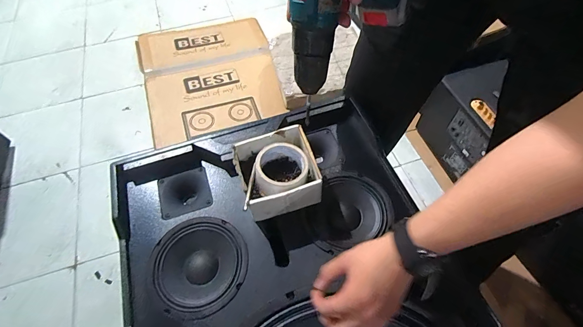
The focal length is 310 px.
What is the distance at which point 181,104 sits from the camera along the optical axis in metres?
1.339

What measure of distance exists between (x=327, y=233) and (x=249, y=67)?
3.675 ft

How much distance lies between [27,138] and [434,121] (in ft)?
5.285

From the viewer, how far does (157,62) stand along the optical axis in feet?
4.835

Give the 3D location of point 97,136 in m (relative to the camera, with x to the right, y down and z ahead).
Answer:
(-0.800, -0.113, 1.283)

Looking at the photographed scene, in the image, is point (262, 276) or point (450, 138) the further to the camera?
point (450, 138)

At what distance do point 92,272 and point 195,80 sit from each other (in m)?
0.861

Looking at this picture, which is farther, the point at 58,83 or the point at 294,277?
the point at 58,83

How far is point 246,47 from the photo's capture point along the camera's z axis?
155.9 centimetres

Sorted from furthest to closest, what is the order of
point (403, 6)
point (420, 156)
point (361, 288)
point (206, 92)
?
point (206, 92)
point (420, 156)
point (403, 6)
point (361, 288)

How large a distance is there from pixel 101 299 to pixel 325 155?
33.78 inches

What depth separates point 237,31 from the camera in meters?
1.624

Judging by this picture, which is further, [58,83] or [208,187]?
[58,83]

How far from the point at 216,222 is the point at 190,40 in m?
1.309

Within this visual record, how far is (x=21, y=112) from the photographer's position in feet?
4.486

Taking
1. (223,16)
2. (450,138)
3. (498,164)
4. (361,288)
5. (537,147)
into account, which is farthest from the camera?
(223,16)

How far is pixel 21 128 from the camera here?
132.3 centimetres

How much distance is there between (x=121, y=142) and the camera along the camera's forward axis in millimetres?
1255

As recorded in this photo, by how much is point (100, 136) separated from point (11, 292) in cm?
60.9

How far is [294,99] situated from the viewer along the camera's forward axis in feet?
3.903

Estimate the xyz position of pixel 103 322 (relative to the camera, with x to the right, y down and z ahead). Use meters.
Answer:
(-0.580, 0.491, 0.959)

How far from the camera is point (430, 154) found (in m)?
1.159

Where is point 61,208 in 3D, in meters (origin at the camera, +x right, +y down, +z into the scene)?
(-0.825, 0.162, 1.115)
